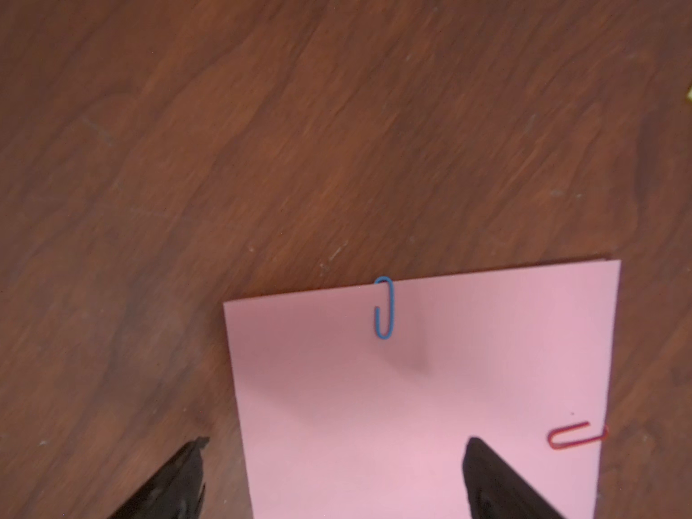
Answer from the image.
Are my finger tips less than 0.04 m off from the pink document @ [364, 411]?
Yes.
